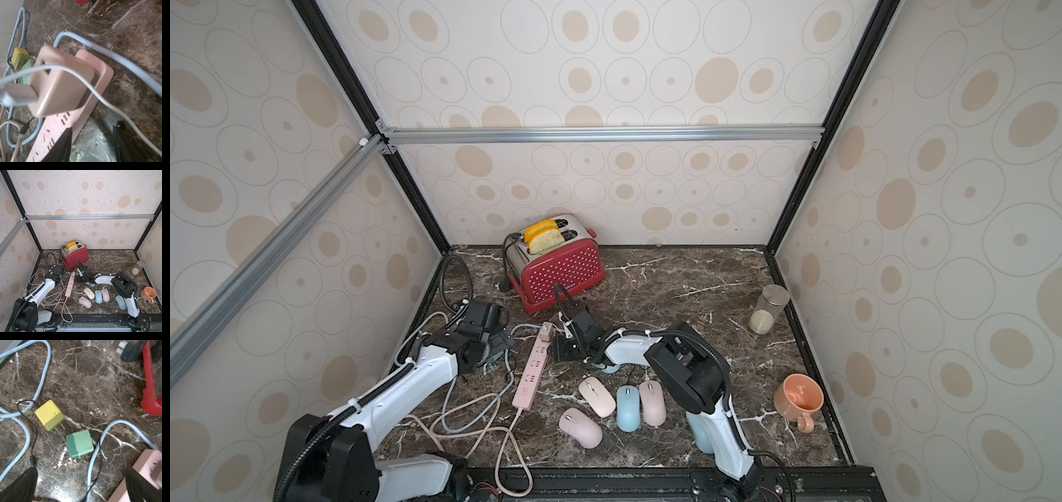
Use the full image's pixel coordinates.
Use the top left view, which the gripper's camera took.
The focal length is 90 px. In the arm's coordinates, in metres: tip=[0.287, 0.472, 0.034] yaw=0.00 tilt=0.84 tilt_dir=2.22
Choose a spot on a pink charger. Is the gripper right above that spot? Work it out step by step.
Pink charger: pixel (61, 86)
Where the gripper would land: (100, 127)
Offset right in the image ≈ 0.006 m, ignoring height (the point only appears left of the landing spot because of the viewpoint)
Offset up in the image ≈ 0.039 m
Image right, in the arm's axes = (cos(yaw), sin(yaw)) = (cos(0.00), sin(0.00)) = (1.000, 0.000)
Image up, in the arm's axes = (-sin(yaw), cos(yaw)) = (0.000, 1.000)
Move = offset right × image right + offset up × image up = 0.006 × (1.000, 0.000) + 0.039 × (0.000, 1.000) = (0.006, 0.039) m
Goal = tip + move = (0.287, 0.472) + (0.006, 0.039) = (0.293, 0.511) m
Distance to move = √(0.006² + 0.039²) = 0.039 m
Lined up (within 0.02 m)? 0.039 ≥ 0.02, so no
